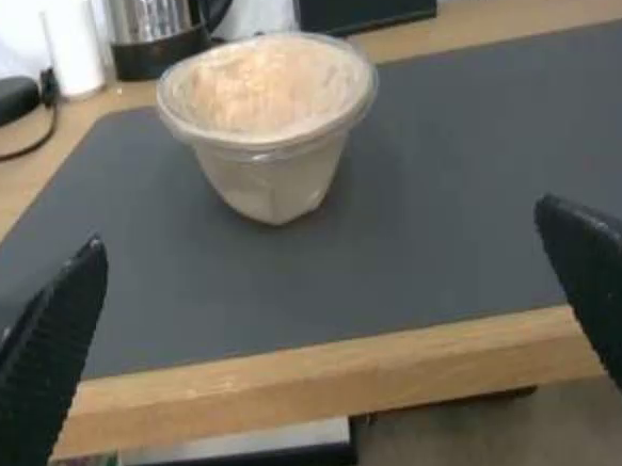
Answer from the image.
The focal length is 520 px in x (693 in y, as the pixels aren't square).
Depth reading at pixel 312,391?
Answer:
~22.1 cm
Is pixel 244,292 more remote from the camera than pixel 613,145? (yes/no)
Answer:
No
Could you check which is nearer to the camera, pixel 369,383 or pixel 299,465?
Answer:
Pixel 369,383
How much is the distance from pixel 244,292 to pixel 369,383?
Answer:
~8.8 cm
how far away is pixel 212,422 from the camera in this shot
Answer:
~22.1 cm
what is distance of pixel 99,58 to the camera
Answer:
~67.7 cm
